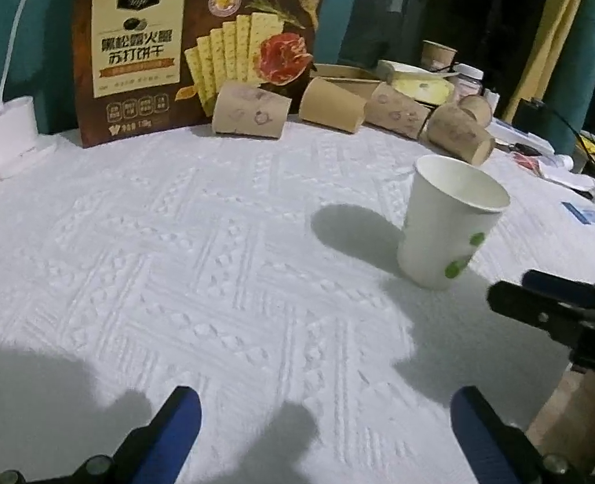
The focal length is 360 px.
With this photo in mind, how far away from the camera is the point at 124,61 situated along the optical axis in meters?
0.351

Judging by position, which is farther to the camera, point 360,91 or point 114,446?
point 360,91

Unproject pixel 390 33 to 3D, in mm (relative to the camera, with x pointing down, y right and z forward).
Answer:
(-859, 351, 1231)

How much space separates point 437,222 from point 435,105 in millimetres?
477

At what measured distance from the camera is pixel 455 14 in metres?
1.026

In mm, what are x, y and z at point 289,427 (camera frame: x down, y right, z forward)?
(91, -5, 159)

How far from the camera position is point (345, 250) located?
0.275 m

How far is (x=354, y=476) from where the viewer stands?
14.0 centimetres

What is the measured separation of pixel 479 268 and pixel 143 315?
266 millimetres

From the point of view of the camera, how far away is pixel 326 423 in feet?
0.532

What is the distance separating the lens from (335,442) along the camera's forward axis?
0.505 feet

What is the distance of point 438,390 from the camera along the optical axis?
0.183 m

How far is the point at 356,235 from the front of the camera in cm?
29.2

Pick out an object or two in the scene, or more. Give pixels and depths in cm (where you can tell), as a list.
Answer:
- cracker box (196, 37): 38.0 cm
- white desk lamp (13, 130)

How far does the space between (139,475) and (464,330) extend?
222 mm

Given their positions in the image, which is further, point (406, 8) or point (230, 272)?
point (406, 8)

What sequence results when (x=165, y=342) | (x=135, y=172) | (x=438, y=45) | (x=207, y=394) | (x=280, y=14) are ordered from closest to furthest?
(x=207, y=394) → (x=165, y=342) → (x=135, y=172) → (x=280, y=14) → (x=438, y=45)

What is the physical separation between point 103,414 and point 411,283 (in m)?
0.221
